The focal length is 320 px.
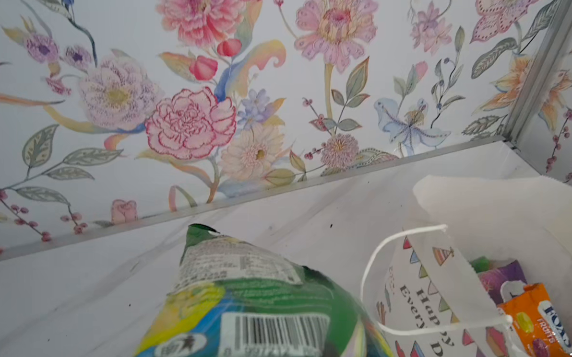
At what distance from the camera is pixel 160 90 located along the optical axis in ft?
1.811

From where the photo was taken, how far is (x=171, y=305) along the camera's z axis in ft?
0.349

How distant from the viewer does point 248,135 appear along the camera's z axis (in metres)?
0.642

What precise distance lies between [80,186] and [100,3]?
11.96 inches

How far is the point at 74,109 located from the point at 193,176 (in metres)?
0.213

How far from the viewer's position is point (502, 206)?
30.6 cm

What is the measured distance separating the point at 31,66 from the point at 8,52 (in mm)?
26

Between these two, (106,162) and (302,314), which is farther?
(106,162)

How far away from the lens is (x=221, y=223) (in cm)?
64.0

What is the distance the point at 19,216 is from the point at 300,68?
0.555m

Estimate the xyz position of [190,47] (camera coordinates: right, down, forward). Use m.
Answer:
(-0.145, -0.191, 0.523)

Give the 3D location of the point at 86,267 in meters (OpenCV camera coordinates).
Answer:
(-0.339, 0.143, 0.596)

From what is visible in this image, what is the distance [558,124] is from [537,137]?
0.061 metres

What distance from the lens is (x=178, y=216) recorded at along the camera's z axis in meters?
0.676

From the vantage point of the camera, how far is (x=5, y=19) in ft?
1.479

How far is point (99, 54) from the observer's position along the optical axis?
50.1 cm

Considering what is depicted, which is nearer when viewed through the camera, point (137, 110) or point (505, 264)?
point (505, 264)

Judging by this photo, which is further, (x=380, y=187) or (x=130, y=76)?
(x=380, y=187)

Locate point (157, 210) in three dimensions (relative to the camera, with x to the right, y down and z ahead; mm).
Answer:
(-257, 60, 689)

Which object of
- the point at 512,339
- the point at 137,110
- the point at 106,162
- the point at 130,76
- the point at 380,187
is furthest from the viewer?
the point at 380,187

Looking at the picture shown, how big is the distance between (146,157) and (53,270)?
233mm

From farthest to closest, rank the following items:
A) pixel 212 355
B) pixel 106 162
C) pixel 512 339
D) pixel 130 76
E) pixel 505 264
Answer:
pixel 106 162
pixel 130 76
pixel 505 264
pixel 512 339
pixel 212 355

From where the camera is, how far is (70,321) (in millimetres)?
528
